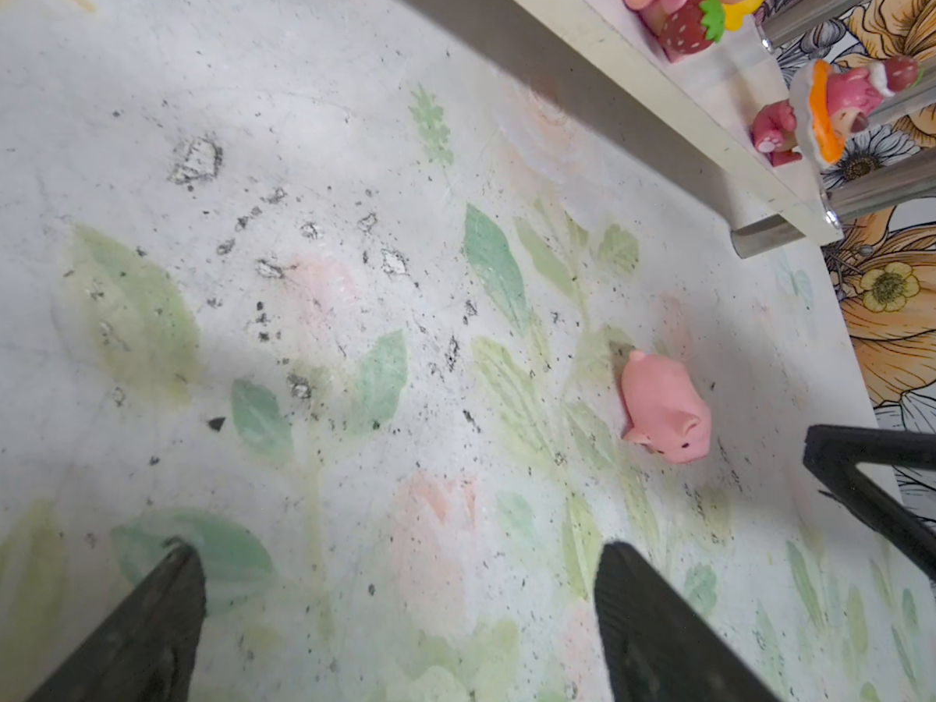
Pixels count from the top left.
fingertip advance needed to reach the small pink pig (mm) ... 129
hand lateral shift for the small pink pig (mm; positive means right) ... 123
